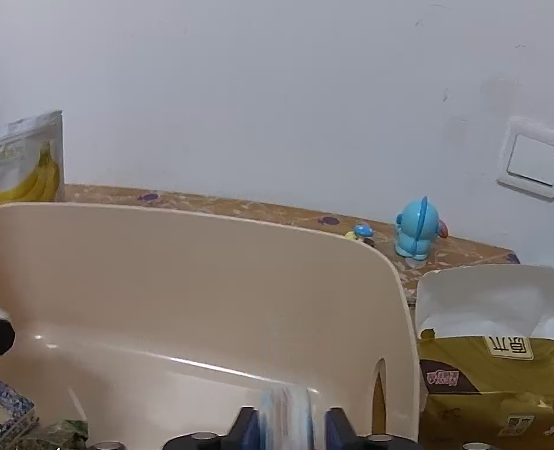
The camera depth at pixel x=441, y=17 is 45 cm.
The z-distance from the camera to pixel x=188, y=411 is 27 cm.
The camera depth at pixel x=85, y=21 is 53 cm.
Of pixel x=53, y=94 and pixel x=549, y=407, the one farther from the camera is pixel x=53, y=94.
In this image, the depth of pixel x=292, y=191 is roughly 58 cm.
